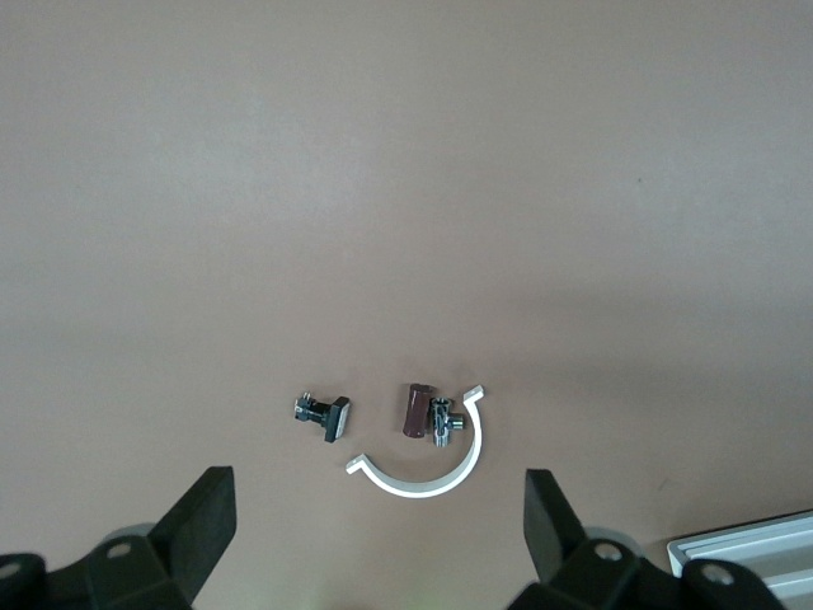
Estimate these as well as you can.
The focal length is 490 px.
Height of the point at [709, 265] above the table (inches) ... 0
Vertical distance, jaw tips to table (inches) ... 17
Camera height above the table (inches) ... 23
